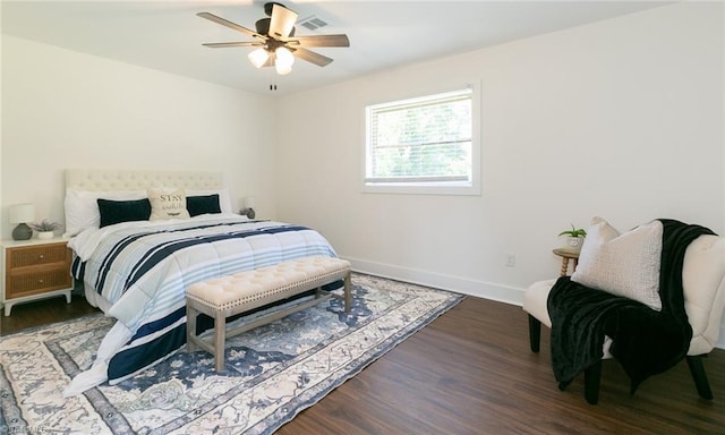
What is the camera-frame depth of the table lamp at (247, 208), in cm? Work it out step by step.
Edge pixels: (249, 196), (249, 218)
Actual span across the line of sight ≈ 31.8 cm
Span in the image = 218 − 196 = 22 px
Focal length ≈ 350 px
Depth = focal length × actual span ÷ span in the image = 350 × 31.8 ÷ 22 = 505.9 cm
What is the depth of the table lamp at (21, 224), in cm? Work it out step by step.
Edge pixels: (21, 203), (21, 241)
Actual span across the line of sight ≈ 34.1 cm
Span in the image = 241 − 203 = 38 px
Depth = focal length × actual span ÷ span in the image = 350 × 34.1 ÷ 38 = 314.1 cm
